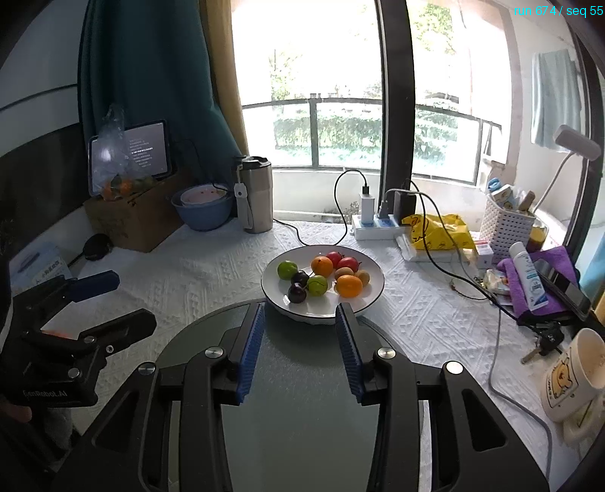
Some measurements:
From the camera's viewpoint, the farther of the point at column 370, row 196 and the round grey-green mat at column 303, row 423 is the point at column 370, row 196.
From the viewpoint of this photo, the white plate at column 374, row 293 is 12.0 in away.
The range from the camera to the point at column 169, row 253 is 17.8 in.
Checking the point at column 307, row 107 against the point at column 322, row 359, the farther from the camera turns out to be the point at column 307, row 107.
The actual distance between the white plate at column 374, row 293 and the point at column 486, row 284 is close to 8.3 in.
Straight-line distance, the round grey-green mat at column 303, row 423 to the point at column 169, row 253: 16.8 in.
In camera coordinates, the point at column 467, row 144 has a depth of 59.5 in.
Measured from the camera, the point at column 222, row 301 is 13.3 in away.
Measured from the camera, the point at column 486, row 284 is 11.6 in away.
